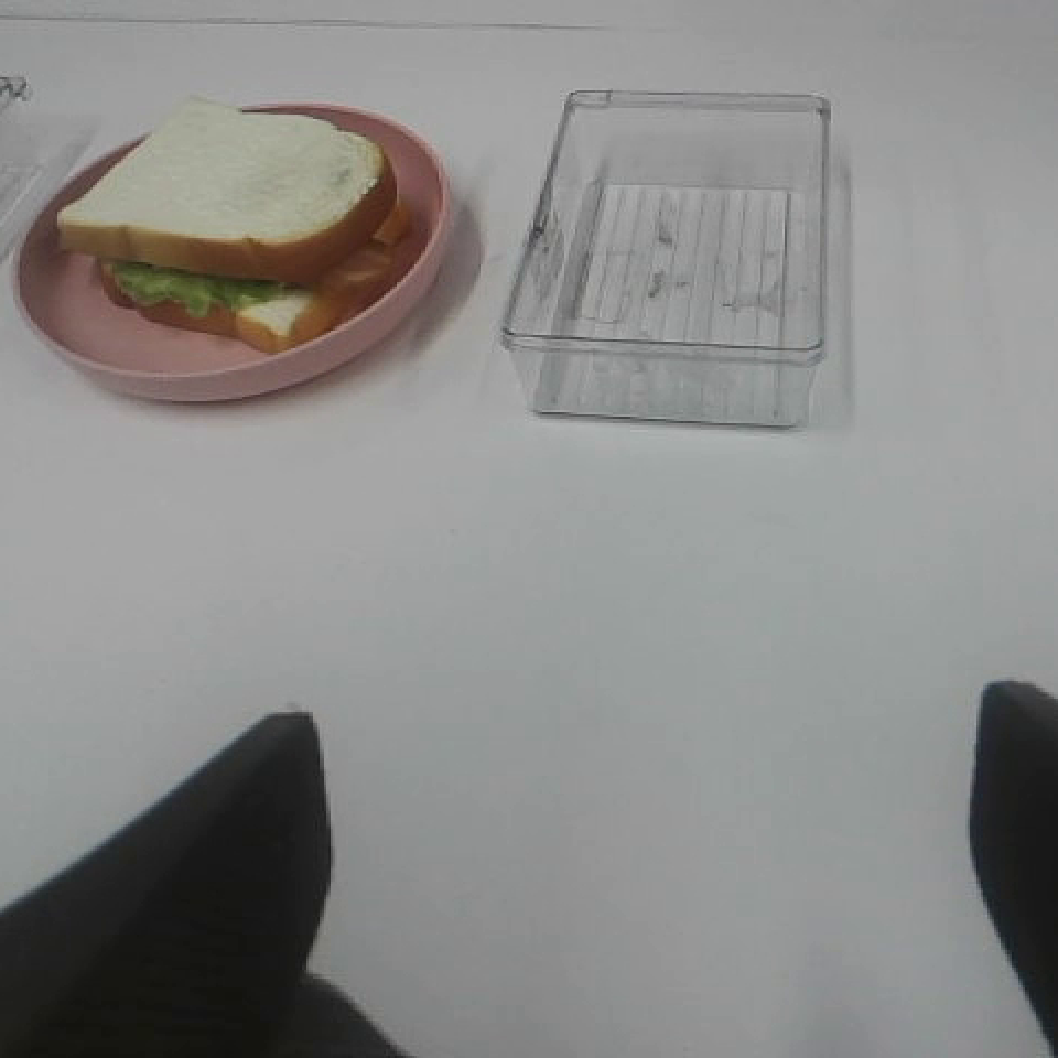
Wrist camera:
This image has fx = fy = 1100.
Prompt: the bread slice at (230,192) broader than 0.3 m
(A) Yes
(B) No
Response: (B) No

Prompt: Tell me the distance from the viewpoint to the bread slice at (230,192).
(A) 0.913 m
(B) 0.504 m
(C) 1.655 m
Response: (B) 0.504 m

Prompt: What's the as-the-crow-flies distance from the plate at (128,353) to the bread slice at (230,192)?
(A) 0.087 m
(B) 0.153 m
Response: (A) 0.087 m

